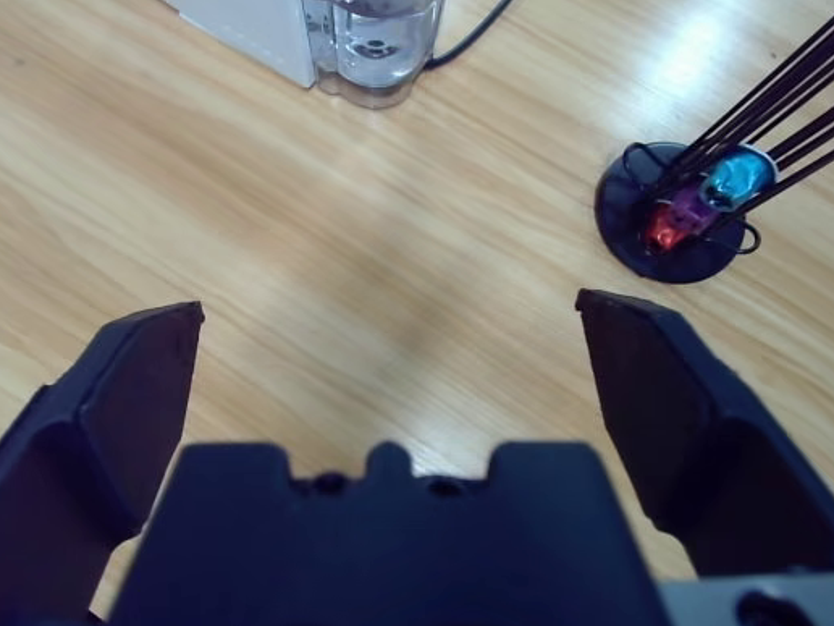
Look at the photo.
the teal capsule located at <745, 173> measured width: 2.5 cm.
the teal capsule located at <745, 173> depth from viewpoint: 25.7 cm.
